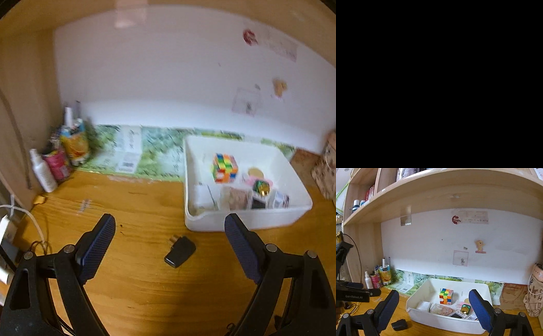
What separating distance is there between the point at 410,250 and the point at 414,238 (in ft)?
0.258

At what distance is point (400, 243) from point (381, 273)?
0.237 metres

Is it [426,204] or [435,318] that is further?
[426,204]

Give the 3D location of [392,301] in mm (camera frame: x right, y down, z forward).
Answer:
(-47, 49, 82)

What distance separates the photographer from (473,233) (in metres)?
0.419

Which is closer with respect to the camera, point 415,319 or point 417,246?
point 415,319

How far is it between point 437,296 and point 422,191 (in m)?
0.474

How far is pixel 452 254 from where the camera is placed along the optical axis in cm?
47.2

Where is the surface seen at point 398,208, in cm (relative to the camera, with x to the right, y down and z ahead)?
(-16.6, -18.5, 35.4)

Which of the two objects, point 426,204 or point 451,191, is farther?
point 426,204

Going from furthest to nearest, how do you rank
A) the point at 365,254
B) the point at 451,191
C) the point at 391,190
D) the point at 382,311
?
1. the point at 365,254
2. the point at 451,191
3. the point at 391,190
4. the point at 382,311

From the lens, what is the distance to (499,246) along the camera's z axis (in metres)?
0.383

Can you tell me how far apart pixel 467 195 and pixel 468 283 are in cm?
38.2

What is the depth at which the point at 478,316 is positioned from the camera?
7.5cm

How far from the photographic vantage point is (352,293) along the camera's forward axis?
0.106m

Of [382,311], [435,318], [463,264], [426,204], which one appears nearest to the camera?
[382,311]

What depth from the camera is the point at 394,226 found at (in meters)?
0.570

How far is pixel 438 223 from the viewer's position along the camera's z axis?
0.469 meters

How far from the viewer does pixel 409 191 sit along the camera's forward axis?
8.34 inches

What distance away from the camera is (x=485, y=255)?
0.415 m

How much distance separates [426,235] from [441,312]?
37.2cm

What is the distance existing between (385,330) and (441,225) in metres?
0.519

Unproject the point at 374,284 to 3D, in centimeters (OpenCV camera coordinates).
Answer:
(-42.8, 20.2, 51.5)
